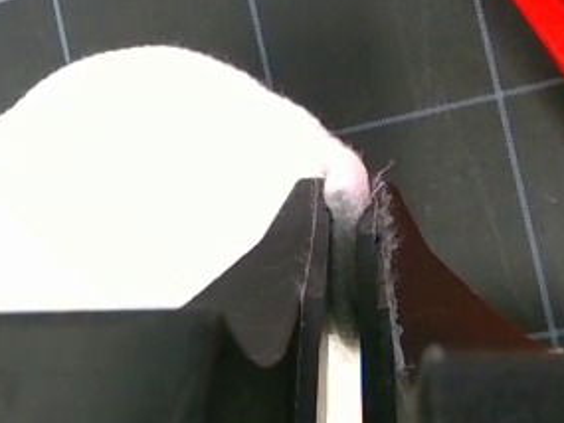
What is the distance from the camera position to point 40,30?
16.00 inches

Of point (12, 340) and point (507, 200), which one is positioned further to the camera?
point (507, 200)

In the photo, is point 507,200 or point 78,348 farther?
point 507,200

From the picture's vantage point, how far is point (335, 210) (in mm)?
132

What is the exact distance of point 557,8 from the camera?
24.9cm

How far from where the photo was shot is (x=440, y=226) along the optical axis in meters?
0.352

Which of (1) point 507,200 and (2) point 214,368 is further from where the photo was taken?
(1) point 507,200

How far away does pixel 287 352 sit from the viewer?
0.246 feet

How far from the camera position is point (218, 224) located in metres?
0.192

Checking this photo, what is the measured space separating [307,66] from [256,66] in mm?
26

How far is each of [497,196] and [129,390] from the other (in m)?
0.320

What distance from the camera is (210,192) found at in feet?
0.621

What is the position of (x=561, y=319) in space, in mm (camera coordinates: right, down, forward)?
(123, 48, 340)

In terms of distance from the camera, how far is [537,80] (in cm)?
32.9

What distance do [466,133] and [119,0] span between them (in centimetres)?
18.5

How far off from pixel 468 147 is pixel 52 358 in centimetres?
32.3

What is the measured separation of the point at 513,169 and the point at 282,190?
0.190 meters

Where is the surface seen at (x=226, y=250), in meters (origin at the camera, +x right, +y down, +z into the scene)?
(-0.013, 0.009, 0.194)

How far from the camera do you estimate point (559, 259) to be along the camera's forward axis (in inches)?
13.25

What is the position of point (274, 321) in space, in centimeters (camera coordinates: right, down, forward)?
(-0.1, 1.1, 8.3)

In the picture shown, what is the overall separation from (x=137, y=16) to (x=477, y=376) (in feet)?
1.221
